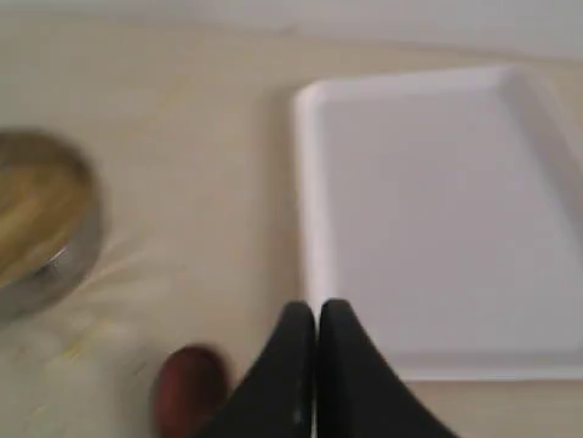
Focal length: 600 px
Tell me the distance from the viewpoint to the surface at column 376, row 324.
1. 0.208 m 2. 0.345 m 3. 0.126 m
2
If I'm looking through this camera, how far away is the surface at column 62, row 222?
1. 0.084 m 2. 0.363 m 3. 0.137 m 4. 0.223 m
2
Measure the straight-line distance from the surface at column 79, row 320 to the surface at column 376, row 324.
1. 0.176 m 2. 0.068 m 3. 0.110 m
1
